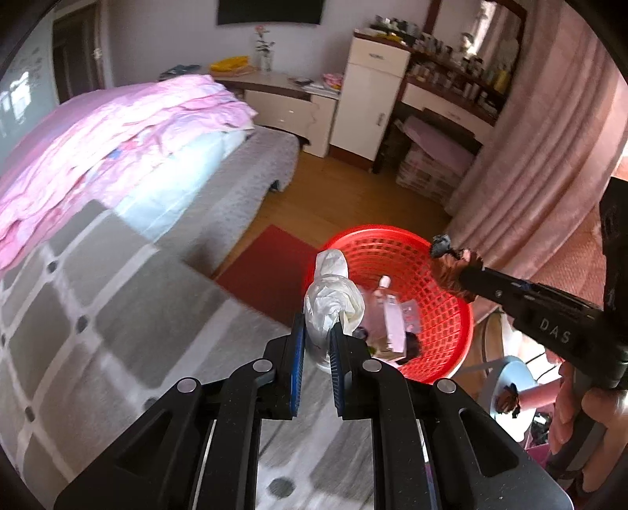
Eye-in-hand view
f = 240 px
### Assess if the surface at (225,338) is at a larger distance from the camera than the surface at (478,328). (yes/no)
no

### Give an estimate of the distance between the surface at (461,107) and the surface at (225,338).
Just about 125.4 cm.

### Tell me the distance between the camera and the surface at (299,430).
I'd say 12.7 cm.

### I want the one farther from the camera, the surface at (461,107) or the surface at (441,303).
The surface at (461,107) is further away.

